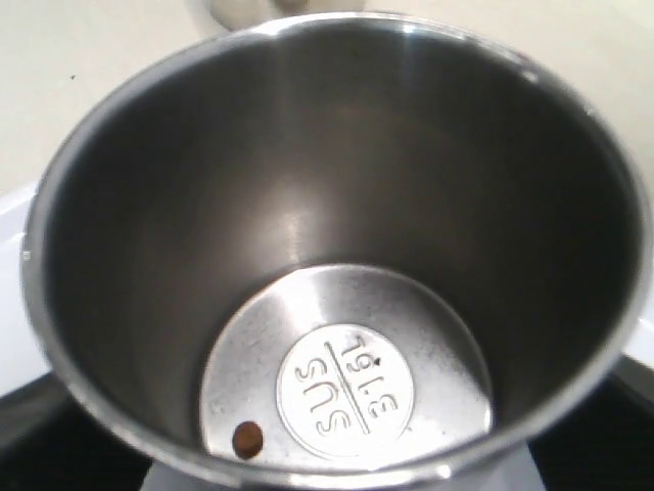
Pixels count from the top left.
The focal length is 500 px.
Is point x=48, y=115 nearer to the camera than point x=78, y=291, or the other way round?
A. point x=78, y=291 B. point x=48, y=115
A

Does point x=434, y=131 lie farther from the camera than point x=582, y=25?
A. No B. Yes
A

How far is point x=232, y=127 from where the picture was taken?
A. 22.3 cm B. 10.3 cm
B

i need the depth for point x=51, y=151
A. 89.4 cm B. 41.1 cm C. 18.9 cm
C

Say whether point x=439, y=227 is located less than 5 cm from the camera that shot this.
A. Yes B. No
B

